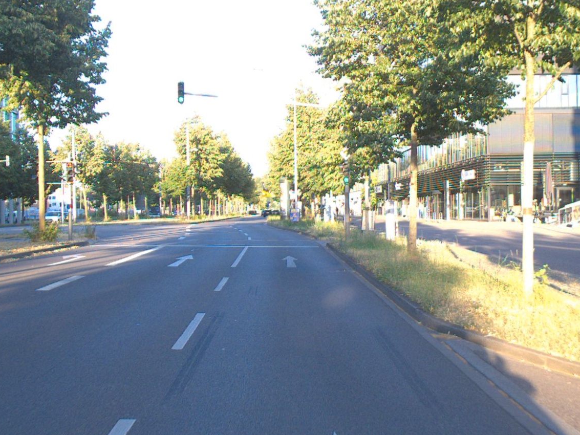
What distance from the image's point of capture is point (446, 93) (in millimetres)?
18649

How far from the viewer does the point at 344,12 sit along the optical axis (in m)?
19.6

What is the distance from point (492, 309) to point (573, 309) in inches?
40.6

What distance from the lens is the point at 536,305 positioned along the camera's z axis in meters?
10.8

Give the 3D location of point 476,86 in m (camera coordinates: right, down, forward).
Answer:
(4.58, -3.07, 20.15)

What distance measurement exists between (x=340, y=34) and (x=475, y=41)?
828 centimetres

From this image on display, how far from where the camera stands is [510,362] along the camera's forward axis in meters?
8.00

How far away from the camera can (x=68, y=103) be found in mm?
31884

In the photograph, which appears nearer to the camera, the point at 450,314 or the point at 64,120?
the point at 450,314

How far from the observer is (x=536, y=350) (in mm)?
8159

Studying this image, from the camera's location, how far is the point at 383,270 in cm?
1675

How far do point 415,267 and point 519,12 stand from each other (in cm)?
768

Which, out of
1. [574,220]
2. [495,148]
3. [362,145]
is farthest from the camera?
[495,148]

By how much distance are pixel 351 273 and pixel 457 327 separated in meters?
8.74

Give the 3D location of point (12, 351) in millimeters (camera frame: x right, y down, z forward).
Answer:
(-2867, 1320, 8587)

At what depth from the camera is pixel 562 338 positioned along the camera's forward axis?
838 cm

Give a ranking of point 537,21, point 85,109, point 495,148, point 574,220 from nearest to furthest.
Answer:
point 537,21 → point 85,109 → point 574,220 → point 495,148

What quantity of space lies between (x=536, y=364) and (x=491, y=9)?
5017 mm

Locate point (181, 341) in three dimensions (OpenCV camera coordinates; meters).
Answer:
(-1.22, 1.32, 9.32)

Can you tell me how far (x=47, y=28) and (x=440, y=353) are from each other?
53.7ft

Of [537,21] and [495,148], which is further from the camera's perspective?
[495,148]

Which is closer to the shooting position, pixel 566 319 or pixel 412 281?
pixel 566 319

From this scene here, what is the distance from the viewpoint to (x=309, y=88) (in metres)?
66.0
